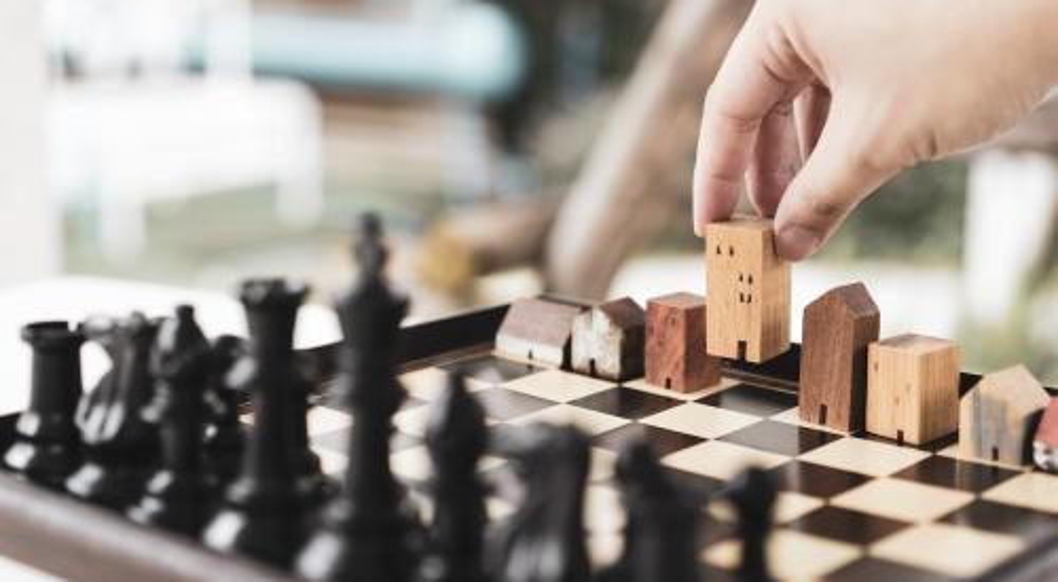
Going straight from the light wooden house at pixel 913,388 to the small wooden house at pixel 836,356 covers three centimetres.
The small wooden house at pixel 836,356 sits seventy-seven centimetres from the camera.
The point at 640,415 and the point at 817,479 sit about eight centimetres from each other.
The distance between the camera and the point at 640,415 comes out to seventy-eight centimetres.
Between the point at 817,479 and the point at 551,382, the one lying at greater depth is the point at 551,382.
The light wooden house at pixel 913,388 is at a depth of seventy-five centimetres.
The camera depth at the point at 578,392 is eighty-one centimetres.
